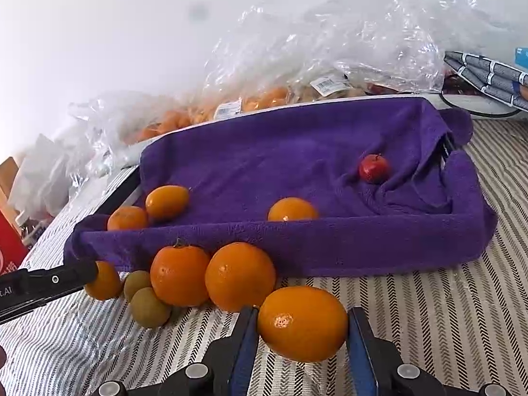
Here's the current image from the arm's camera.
the small red fruit real width (m) = 0.025
distant one of the towel @ (428, 217), the small red fruit = small red fruit
